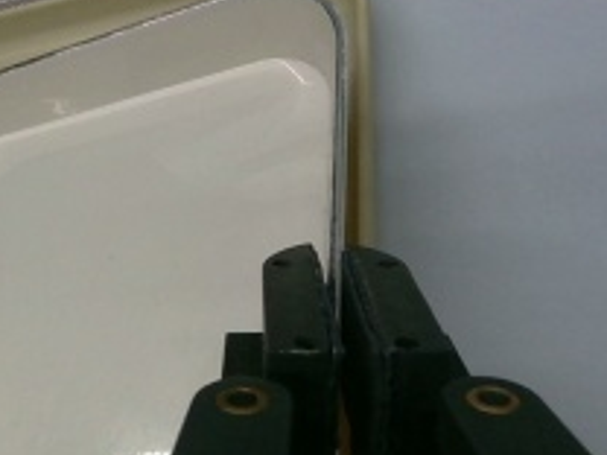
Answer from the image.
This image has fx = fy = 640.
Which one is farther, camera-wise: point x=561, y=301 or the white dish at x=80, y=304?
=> white dish at x=80, y=304
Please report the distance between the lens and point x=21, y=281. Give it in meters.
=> 0.175
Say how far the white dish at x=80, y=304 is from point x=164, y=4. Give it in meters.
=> 0.107
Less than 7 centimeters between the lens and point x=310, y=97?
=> nope
